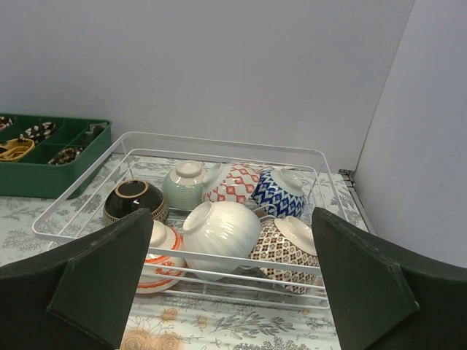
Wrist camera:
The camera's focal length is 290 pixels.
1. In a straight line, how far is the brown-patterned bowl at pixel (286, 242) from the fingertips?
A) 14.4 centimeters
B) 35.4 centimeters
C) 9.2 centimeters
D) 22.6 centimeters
D)
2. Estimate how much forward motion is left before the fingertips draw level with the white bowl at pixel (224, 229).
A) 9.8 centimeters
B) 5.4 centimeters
A)
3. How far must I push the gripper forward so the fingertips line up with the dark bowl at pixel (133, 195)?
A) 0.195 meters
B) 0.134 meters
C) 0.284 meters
A)
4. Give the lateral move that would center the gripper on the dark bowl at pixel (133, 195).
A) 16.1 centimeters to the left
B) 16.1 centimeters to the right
A)
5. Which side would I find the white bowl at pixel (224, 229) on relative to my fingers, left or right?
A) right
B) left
B)
